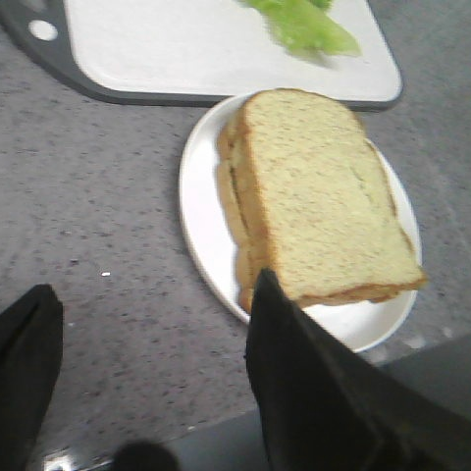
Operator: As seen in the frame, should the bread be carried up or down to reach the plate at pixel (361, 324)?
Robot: down
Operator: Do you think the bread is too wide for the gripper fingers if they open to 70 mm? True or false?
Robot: True
